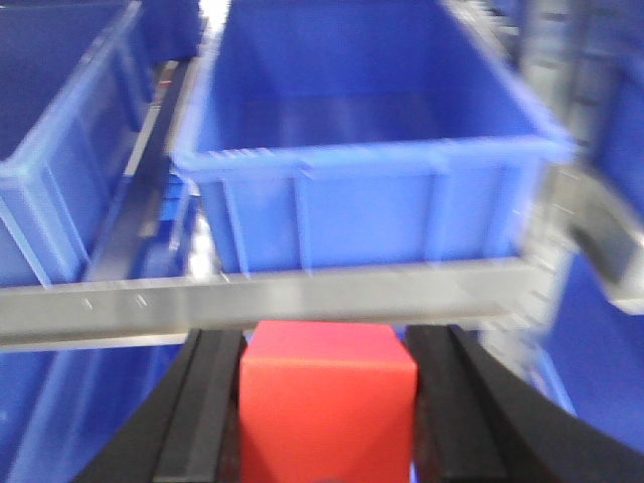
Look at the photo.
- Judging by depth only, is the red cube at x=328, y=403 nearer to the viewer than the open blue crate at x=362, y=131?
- yes
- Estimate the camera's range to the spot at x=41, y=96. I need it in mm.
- Estimated at 824 mm.
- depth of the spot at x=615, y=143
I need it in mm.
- The camera is 602 mm from the spot at x=615, y=143.
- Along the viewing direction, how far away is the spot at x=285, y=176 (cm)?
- Close to 45.9 cm.
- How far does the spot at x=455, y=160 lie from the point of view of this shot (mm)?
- 454 mm, roughly.
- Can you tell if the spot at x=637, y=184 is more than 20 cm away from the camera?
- yes
